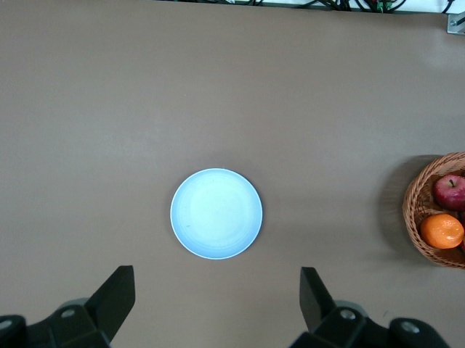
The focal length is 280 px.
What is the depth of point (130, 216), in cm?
63.7
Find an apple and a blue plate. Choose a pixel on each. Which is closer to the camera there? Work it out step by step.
Apple: pixel (450, 190), depth ≈ 57.2 cm
Blue plate: pixel (216, 213), depth ≈ 63.2 cm
Comparison: 57.2 < 63.2
Closer: apple
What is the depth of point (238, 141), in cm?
63.2
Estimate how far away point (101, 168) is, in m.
0.632
